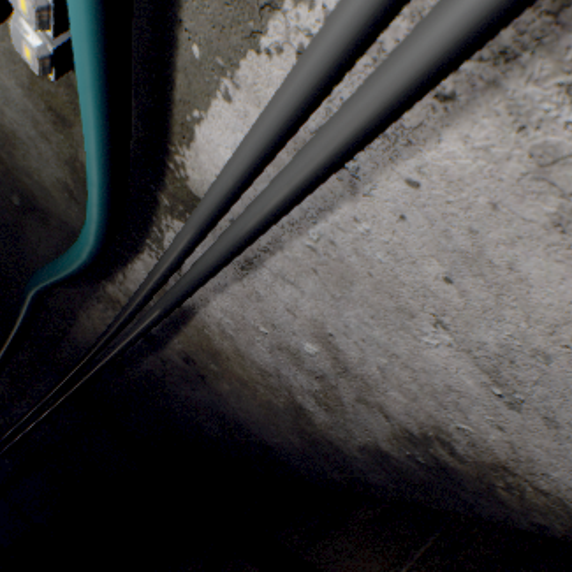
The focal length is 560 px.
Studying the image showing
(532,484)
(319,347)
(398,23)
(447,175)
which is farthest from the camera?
(319,347)

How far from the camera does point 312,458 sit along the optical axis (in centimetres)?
230

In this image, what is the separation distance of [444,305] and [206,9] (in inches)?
27.3

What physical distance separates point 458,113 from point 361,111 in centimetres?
13

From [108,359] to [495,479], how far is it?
201cm

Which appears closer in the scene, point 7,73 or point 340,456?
point 7,73

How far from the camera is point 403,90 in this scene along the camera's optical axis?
2.54ft

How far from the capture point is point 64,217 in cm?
247

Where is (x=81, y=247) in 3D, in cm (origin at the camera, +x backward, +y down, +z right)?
(-210, -14, -79)

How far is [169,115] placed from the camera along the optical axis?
1.41 meters

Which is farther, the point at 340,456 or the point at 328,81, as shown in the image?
the point at 340,456

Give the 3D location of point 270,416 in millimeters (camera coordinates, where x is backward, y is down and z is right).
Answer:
(-2331, 560, -76)

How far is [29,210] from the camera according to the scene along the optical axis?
2694 mm

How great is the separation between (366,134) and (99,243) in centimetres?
134

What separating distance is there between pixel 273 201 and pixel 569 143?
505 mm

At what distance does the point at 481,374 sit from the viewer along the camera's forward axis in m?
1.20

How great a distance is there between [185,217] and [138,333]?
820mm

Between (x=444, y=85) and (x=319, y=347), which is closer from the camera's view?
(x=444, y=85)

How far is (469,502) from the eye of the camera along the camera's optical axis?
1.62 meters

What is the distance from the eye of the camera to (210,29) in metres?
1.10

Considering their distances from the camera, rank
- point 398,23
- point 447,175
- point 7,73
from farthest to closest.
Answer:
point 7,73, point 447,175, point 398,23

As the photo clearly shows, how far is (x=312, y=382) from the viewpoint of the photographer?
6.07ft

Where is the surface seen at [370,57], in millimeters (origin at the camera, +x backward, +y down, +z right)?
(-901, -320, 112)
